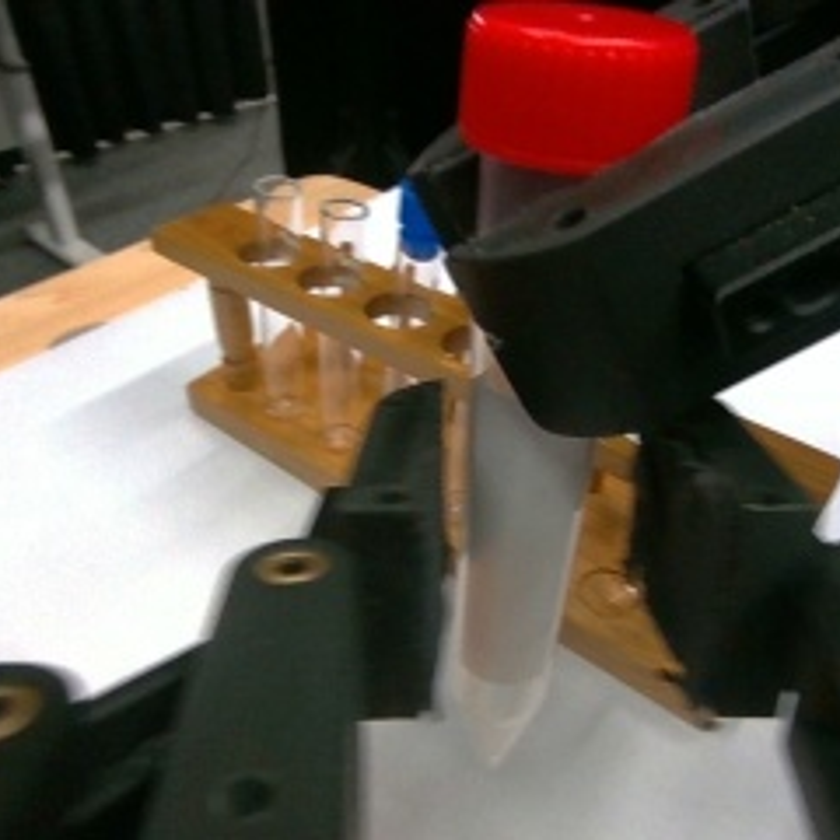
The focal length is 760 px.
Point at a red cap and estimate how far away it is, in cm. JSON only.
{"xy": [579, 71], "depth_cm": 5.6}
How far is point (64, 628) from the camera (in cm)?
24.4
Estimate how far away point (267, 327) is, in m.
0.319
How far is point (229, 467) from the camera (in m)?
0.305
